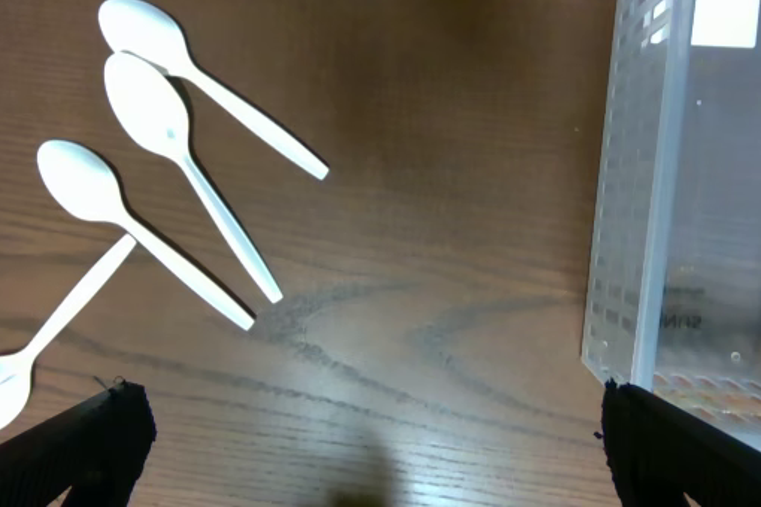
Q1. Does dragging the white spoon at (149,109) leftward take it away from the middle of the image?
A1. yes

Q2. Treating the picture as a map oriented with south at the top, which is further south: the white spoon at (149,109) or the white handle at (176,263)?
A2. the white spoon

